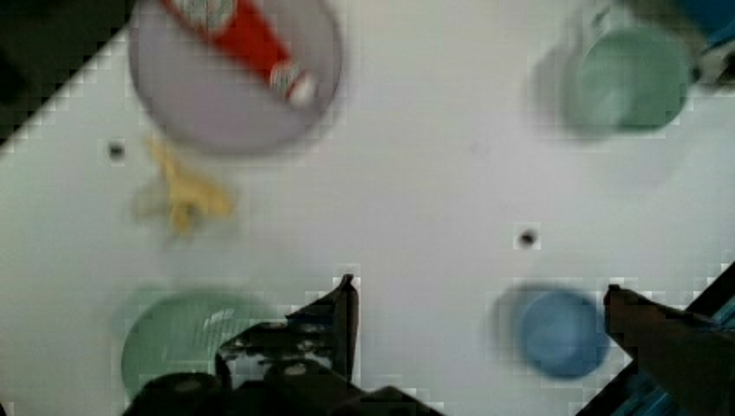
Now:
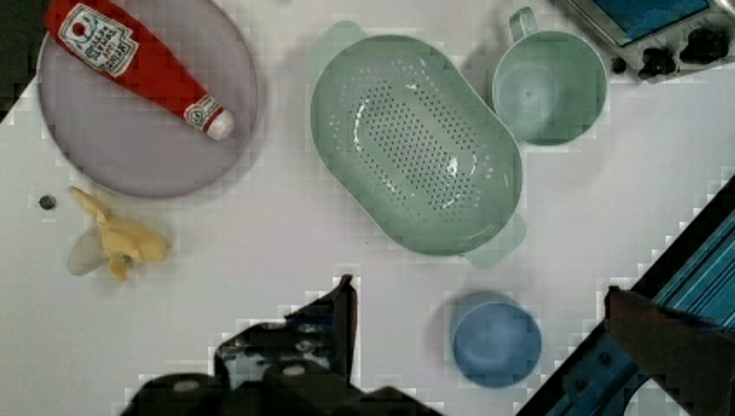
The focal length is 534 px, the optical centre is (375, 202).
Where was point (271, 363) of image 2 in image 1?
on the gripper
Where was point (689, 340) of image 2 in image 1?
on the gripper
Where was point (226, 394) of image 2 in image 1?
on the gripper
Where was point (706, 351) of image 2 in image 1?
on the gripper
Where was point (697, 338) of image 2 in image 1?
on the gripper
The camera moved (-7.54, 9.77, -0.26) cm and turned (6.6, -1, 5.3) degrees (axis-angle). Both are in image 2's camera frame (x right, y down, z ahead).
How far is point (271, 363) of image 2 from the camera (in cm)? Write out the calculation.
In image 1: it moves with the camera, so can't triangulate
Depth ~ 10.4 cm
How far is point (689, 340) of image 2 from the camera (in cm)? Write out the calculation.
In image 1: it moves with the camera, so can't triangulate
Depth ~ 13.5 cm
